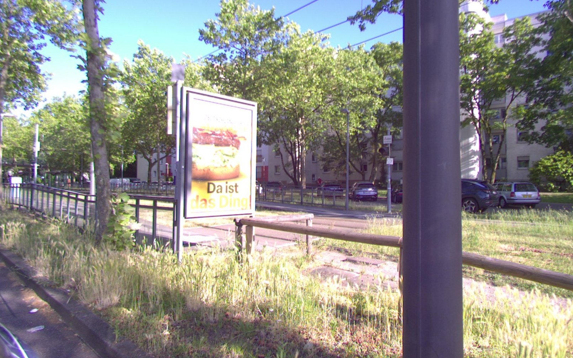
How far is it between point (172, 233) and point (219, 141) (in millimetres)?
4308

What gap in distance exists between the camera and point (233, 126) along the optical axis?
599 centimetres

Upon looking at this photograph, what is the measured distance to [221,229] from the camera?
1028 cm

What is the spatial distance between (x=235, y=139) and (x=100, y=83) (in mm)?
2197

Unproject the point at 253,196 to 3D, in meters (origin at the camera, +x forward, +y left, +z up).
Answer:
(6.28, 0.57, -0.31)

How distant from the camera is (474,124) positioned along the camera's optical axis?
31153mm

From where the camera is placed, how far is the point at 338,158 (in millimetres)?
45108

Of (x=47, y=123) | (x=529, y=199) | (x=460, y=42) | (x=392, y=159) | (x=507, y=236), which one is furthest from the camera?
(x=47, y=123)

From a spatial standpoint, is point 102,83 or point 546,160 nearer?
point 102,83

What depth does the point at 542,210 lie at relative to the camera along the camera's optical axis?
59.2 feet

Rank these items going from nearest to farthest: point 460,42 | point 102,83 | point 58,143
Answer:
point 460,42 → point 102,83 → point 58,143

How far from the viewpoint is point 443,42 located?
189 cm

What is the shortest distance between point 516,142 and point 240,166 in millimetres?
40368

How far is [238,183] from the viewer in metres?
6.04

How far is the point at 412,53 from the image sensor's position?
2028mm

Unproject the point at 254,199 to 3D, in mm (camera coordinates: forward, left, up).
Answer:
(6311, 570, -363)

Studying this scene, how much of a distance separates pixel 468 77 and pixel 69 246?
8003 mm

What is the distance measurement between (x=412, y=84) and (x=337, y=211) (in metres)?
14.3

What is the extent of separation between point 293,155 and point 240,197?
45.2 metres

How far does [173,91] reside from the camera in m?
7.97

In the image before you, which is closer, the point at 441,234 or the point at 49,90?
the point at 441,234

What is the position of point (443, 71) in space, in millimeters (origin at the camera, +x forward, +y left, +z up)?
(1893, -857, 568)
